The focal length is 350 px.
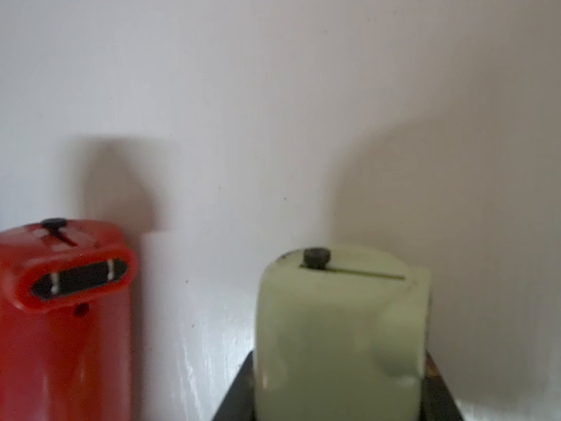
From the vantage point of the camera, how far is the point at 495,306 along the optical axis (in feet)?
0.28

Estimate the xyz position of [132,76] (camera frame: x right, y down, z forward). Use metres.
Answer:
(-0.044, -0.039, 0.112)

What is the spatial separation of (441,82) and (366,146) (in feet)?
0.08

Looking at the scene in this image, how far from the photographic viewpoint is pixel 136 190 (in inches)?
4.75

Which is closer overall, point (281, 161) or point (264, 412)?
point (264, 412)

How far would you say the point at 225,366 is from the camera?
4.88 inches

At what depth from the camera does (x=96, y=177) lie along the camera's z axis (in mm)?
126

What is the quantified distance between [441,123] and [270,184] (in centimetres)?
4.9

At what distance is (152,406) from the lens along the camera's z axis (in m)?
0.14

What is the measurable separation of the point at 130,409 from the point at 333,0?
0.15 metres

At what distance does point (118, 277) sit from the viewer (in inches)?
4.41

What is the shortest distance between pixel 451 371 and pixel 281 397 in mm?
51

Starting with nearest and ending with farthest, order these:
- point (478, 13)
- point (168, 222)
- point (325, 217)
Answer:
1. point (478, 13)
2. point (325, 217)
3. point (168, 222)

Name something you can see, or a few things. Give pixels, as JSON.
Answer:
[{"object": "green flashlight", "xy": [337, 356]}]

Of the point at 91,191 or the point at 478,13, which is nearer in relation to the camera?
the point at 478,13

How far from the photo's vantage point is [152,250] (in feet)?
0.41

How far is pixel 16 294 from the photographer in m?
0.10

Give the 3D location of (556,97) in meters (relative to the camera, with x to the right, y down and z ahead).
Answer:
(0.064, -0.024, 0.069)
